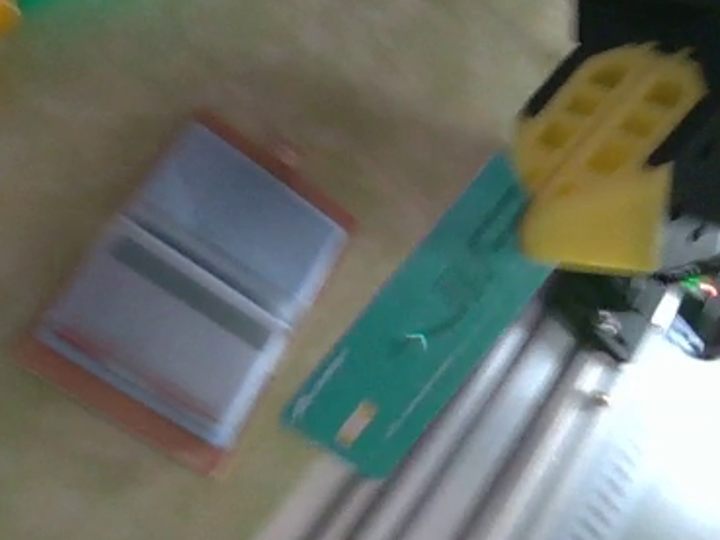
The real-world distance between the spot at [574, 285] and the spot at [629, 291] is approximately 4 centimeters.
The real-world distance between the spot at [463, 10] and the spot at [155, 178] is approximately 26 centimeters.
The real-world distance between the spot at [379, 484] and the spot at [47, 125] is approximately 24 centimeters.
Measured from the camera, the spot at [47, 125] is 36 centimeters away.
